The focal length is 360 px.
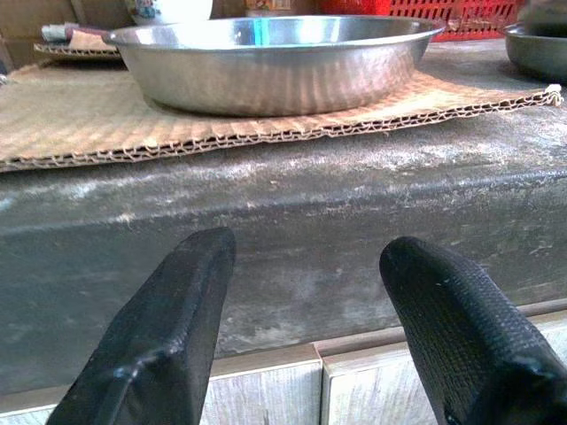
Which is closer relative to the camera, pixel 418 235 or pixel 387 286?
pixel 387 286

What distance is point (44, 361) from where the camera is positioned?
0.14 meters

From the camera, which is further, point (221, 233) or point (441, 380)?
point (221, 233)

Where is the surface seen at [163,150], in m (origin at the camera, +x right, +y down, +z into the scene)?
(-0.045, -0.022, 0.131)

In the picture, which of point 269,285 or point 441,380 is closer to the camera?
point 441,380

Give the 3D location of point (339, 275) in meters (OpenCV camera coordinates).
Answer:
(0.021, 0.025, 0.141)

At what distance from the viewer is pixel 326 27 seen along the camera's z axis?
0.26m

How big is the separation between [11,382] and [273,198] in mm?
128

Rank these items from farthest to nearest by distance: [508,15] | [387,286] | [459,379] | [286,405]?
1. [508,15]
2. [286,405]
3. [387,286]
4. [459,379]

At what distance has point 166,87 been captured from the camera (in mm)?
164

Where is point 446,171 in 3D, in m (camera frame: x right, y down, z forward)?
(0.059, -0.015, 0.133)

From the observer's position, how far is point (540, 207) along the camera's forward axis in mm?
140

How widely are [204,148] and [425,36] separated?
10.9 cm

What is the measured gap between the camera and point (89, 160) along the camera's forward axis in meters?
0.13

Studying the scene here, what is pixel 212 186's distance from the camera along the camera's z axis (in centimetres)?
12.6

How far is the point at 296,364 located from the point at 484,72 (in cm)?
25.5

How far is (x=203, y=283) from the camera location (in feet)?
0.23

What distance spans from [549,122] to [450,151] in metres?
0.07

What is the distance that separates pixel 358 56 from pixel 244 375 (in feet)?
0.49

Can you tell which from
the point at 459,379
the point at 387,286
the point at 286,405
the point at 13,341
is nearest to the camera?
the point at 459,379

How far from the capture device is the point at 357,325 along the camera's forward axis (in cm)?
16.1

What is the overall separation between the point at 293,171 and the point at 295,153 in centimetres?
1.5

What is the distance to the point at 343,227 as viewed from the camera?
12.8cm
